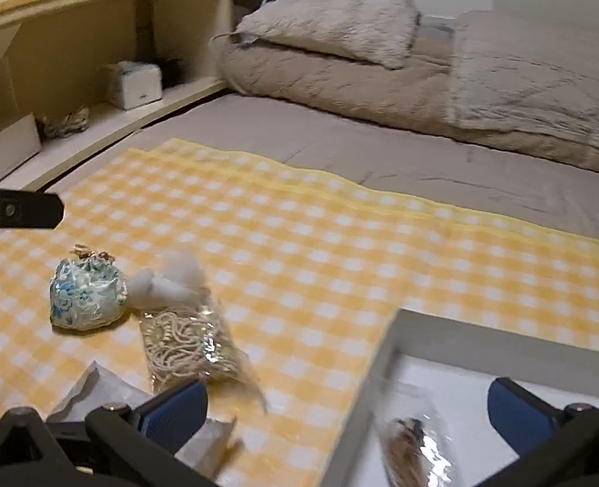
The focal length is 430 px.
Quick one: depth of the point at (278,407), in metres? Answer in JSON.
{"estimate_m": 0.323}
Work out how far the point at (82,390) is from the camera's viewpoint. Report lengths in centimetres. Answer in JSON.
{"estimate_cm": 30.4}
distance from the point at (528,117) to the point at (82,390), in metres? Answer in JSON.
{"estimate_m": 0.814}
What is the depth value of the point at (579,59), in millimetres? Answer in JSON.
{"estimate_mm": 725}
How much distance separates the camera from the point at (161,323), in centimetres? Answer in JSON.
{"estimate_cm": 36.2}
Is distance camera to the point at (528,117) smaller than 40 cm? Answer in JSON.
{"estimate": false}
